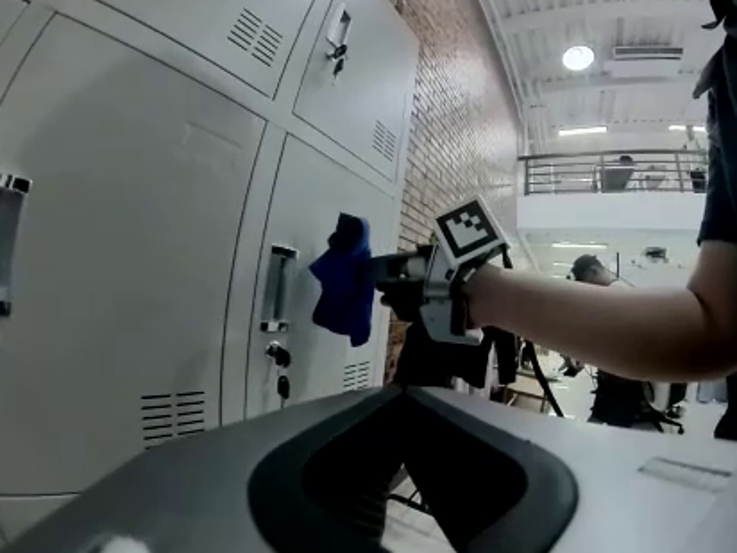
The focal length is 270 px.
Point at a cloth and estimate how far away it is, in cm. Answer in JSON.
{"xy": [344, 278], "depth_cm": 32.1}
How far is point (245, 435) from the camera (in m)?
0.065
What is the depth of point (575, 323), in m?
0.255
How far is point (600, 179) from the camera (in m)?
3.918
